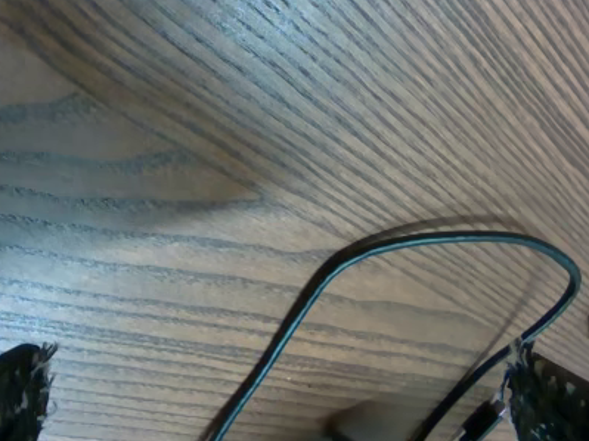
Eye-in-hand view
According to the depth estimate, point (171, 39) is 13 centimeters from the camera.
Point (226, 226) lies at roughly 16 centimeters from the camera.
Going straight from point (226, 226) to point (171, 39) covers 6 centimeters.
